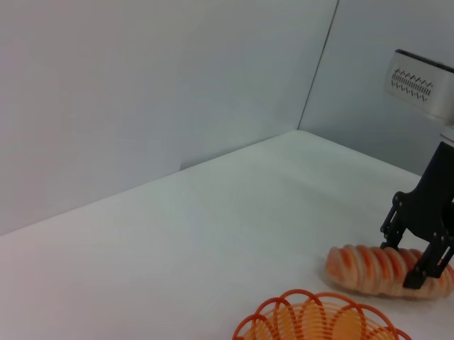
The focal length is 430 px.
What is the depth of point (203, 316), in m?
0.380
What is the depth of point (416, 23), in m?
0.766
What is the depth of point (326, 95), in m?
0.892
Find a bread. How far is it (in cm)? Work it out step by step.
Location: (369, 268)
Endpoints: (388, 296), (391, 248)
Apparent span = √((391 − 388)² + (296 − 248)²) = 48 px
Actual span ≈ 4.8 cm
Distance = focal length × actual span ÷ apparent span = 430 × 4.8 ÷ 48 = 43.0 cm
